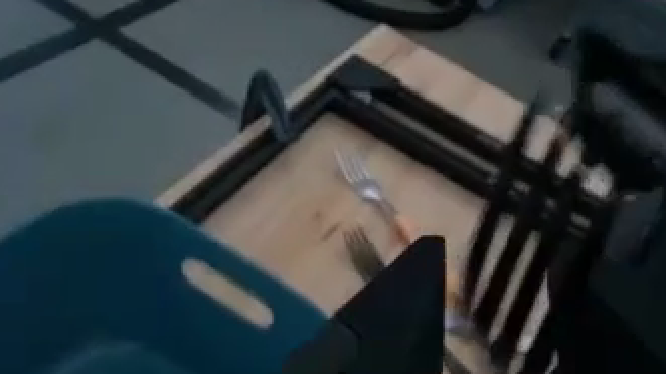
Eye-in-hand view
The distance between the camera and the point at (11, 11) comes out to seven feet.
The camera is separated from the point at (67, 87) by six feet.
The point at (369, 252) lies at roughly two feet from the camera.
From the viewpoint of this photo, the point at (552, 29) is nine feet away.
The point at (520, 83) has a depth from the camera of eight feet.
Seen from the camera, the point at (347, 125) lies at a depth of two feet.
